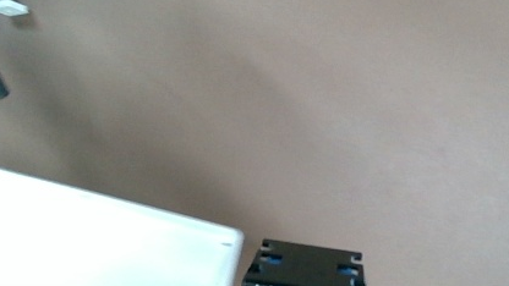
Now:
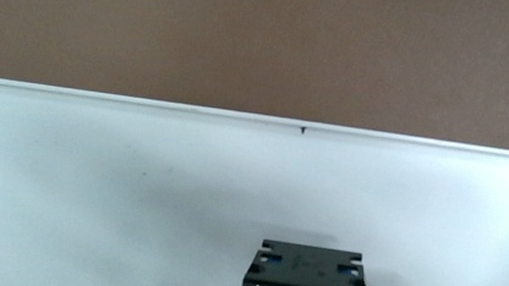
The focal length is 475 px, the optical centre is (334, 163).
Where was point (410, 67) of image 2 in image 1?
[254, 149]
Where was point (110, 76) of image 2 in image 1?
[25, 131]
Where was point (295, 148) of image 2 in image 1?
[72, 206]
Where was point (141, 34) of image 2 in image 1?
[54, 102]
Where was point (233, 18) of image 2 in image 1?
[126, 98]
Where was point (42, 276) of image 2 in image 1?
out of view
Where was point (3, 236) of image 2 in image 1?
out of view
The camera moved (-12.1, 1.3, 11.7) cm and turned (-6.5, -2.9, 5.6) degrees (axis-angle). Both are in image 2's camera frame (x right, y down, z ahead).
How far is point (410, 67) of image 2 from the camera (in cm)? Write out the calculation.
Match in image 1: (254, 149)
Lens distortion: small
With the camera's turn undone = (254, 149) rotated by (6.5, 2.9, -5.6) degrees = (274, 102)
Shift in x = 274 - 410 = -136 px
Pixels from centre = 274 - 334 = -60 px
Depth = (focal length * move right - pixels from centre * move ahead) / shift = (475 * (-12.1) - (-60) * 11.7) / (-136) = (-5747.5 - (-702)) / (-136) = -5045.5 / (-136) = 37.1 cm
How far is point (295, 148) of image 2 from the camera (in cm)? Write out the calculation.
Match in image 1: (72, 206)
Lens distortion: small
With the camera's turn undone = (72, 206) rotated by (6.5, 2.9, -5.6) degrees = (107, 175)
Shift in x = 107 - 295 = -188 px
Pixels from centre = 107 - 334 = -227 px
Depth = (focal length * move right - pixels from centre * move ahead) / shift = (475 * (-12.1) - (-227) * 11.7) / (-188) = (-5747.5 - (-2655.9)) / (-188) = -3091.6 / (-188) = 16.4 cm
